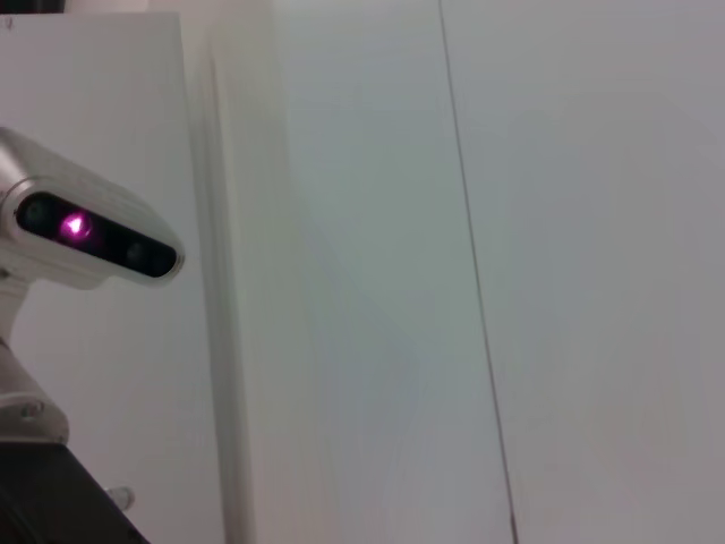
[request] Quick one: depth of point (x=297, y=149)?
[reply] approx. 82.0cm
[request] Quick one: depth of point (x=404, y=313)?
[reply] approx. 63.8cm
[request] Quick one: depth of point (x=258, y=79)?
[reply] approx. 91.2cm
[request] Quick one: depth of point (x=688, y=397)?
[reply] approx. 39.5cm
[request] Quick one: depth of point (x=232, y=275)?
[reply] approx. 105.6cm
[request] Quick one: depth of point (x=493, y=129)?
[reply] approx. 51.3cm
